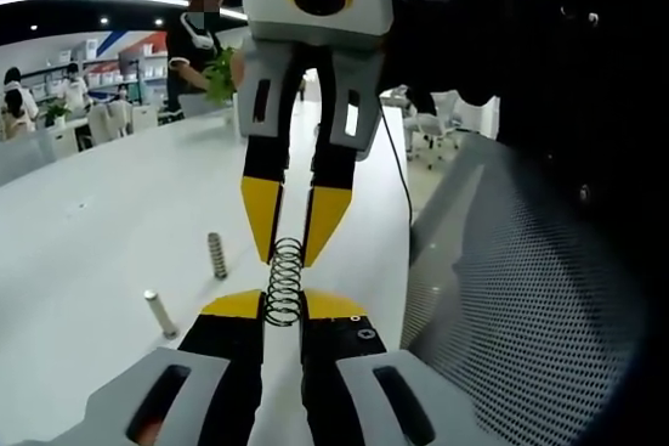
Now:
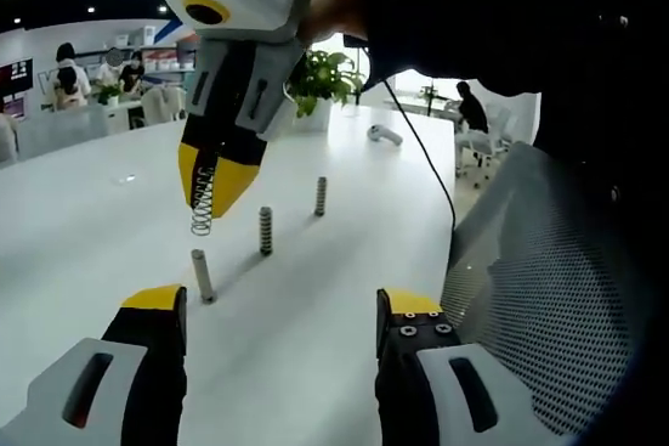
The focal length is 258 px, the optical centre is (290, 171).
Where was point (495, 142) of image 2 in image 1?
[445, 123]
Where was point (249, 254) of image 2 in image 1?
[205, 281]
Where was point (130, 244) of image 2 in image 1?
[88, 284]
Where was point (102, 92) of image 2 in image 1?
[48, 113]
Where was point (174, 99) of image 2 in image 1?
[119, 113]
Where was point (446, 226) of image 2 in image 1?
[403, 222]
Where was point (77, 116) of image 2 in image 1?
[26, 142]
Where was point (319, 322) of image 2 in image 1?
[285, 345]
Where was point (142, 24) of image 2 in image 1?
[84, 38]
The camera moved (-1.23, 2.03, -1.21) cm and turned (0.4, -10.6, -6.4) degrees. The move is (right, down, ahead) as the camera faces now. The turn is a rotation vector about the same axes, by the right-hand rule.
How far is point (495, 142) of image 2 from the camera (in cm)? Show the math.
Same point in image 1: (445, 123)
Lens distortion: too large to triangulate
Estimated depth ≈ 265.7 cm
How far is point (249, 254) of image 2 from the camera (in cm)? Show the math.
Same point in image 1: (205, 281)
Lens distortion: too large to triangulate
Estimated depth ≈ 28.6 cm
